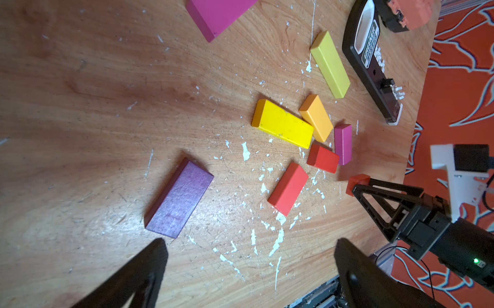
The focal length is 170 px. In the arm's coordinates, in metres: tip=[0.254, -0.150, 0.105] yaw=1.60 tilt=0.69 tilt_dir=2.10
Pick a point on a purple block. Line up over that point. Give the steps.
Purple block: pixel (179, 199)
Going straight down, the gripper lands at: (201, 198)
Error right in the picture ≈ -0.018 m
Error up in the picture ≈ 0.004 m
Picture right, in the arm's axes = (cos(yaw), sin(yaw)) = (cos(1.60), sin(1.60)) = (-0.029, 1.000)
Picture up, in the arm's axes = (-sin(yaw), cos(yaw)) = (-1.000, -0.029)
Move = error right × picture right + error up × picture up = -0.018 × (-0.029, 1.000) + 0.004 × (-1.000, -0.029) = (-0.003, -0.018) m
Goal = tip + move = (0.254, -0.150) + (-0.003, -0.018) = (0.251, -0.168) m
Distance to move = √((-0.003)² + (-0.018)²) = 0.018 m
Already lined up (within 0.02 m)? 0.018 < 0.02, so yes
